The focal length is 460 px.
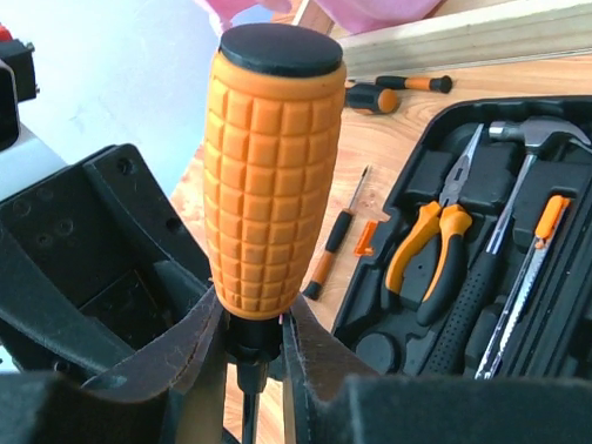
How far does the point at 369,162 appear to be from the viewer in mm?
468

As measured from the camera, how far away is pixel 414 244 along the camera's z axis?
0.360 m

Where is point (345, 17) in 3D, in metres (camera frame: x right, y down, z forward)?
(0.049, -0.204, 0.463)

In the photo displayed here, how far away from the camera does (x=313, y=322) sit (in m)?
0.110

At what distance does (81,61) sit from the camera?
2.265ft

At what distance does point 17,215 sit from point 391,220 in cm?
27.7

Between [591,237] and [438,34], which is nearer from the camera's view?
[591,237]

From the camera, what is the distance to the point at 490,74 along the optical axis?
0.411 m

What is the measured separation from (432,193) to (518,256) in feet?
0.266

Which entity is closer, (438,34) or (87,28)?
(438,34)

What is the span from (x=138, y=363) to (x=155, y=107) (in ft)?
2.459

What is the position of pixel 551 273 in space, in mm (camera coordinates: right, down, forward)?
(150, 30, 273)

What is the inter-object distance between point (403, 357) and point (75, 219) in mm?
252

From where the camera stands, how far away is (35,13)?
64.2 centimetres

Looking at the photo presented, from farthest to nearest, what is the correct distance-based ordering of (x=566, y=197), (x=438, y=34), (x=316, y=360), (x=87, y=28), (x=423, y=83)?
1. (x=87, y=28)
2. (x=423, y=83)
3. (x=438, y=34)
4. (x=566, y=197)
5. (x=316, y=360)

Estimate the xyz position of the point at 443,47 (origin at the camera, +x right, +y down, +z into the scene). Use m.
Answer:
(0.132, -0.156, 0.419)

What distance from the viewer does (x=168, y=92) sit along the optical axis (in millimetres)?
772

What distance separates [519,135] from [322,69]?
1.015 ft

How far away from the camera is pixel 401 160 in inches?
17.33

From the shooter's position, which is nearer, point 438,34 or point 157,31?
point 438,34

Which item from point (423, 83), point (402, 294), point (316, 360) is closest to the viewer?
point (316, 360)

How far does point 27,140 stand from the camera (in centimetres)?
18.1

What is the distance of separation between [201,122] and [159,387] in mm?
787
